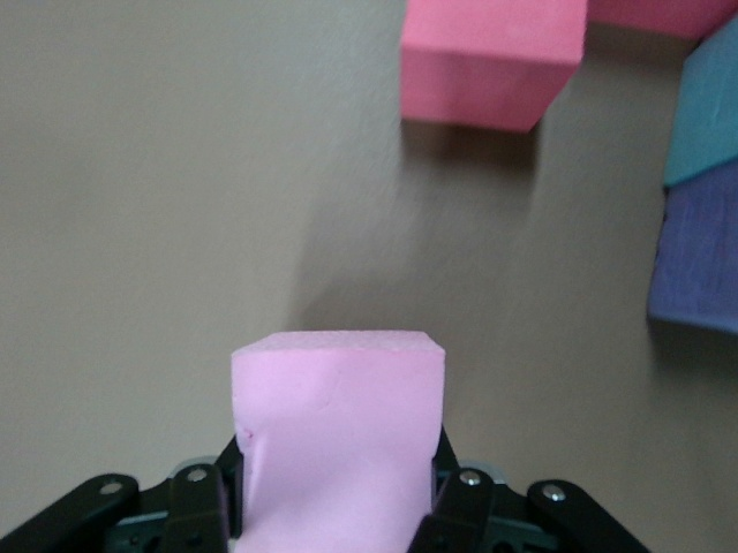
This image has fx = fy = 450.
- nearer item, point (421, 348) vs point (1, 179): Point (421, 348).
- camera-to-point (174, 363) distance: 0.203 meters.
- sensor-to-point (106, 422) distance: 0.204 meters.
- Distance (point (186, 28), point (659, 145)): 0.224 meters.
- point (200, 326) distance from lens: 0.203 meters.
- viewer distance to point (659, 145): 0.197 meters.
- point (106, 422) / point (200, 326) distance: 0.062 meters.
